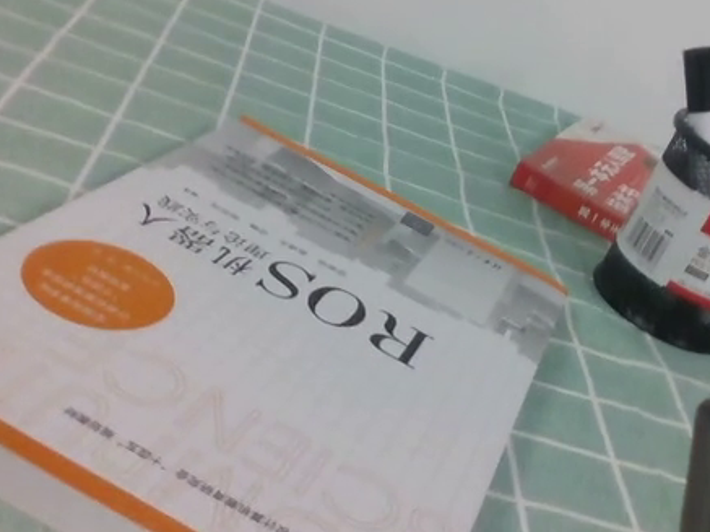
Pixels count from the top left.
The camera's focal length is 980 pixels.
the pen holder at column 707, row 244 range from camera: 486mm
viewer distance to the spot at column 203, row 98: 570mm
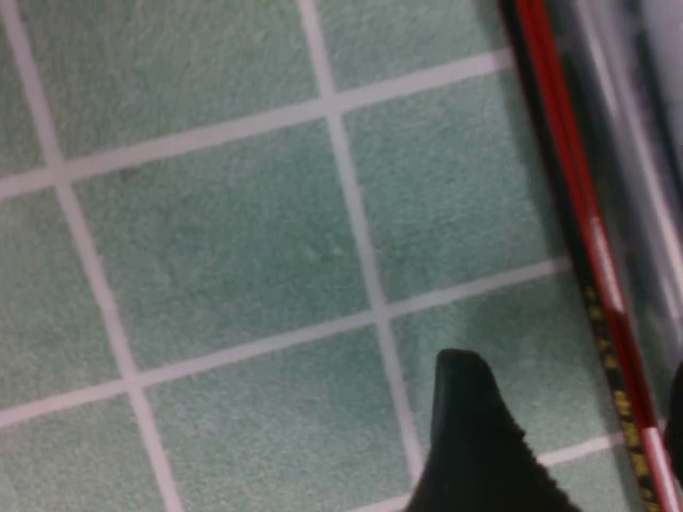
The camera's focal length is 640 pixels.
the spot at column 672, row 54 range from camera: 111mm
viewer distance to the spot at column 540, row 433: 122mm
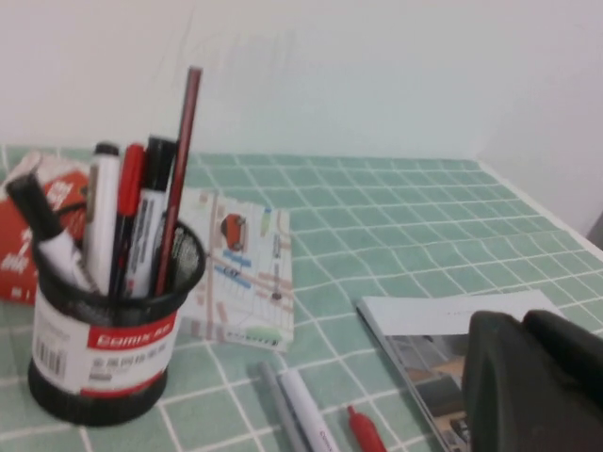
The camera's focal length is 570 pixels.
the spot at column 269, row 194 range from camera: 636mm
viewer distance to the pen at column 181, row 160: 299mm
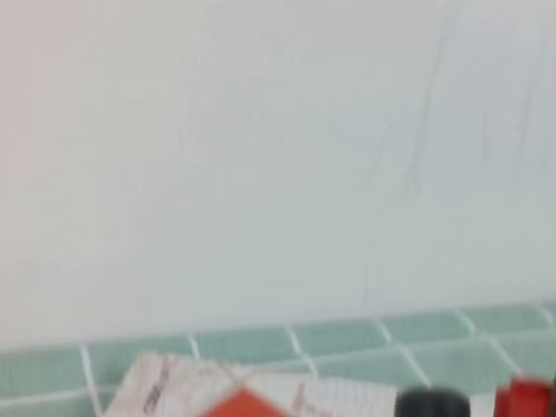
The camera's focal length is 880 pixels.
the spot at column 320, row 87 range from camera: 403mm
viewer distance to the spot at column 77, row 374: 386mm
